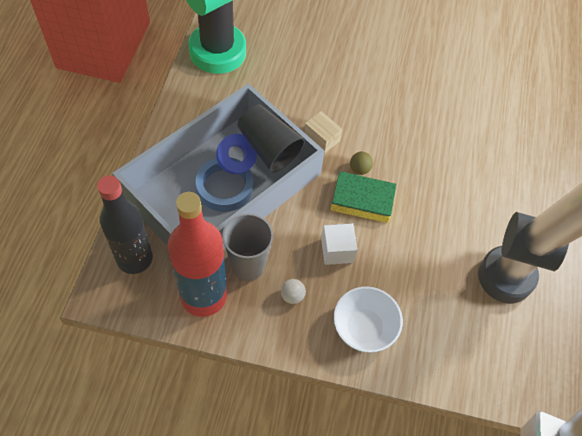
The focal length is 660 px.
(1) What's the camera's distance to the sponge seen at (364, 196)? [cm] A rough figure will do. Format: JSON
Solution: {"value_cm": 117}
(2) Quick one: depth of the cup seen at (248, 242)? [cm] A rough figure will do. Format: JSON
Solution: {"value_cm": 111}
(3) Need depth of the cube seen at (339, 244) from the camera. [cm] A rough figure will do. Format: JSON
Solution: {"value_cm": 110}
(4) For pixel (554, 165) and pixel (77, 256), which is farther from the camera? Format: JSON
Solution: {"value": "pixel (77, 256)"}
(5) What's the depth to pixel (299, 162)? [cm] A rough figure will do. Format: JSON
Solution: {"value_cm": 123}
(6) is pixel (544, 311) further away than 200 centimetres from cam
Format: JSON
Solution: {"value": false}
